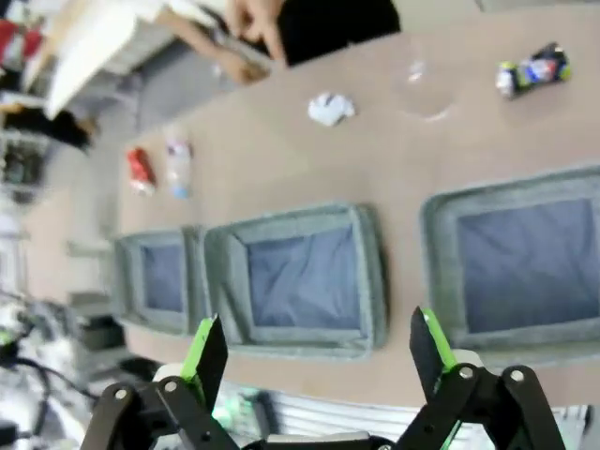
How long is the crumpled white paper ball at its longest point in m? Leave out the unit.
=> 0.076
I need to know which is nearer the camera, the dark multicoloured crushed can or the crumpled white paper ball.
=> dark multicoloured crushed can
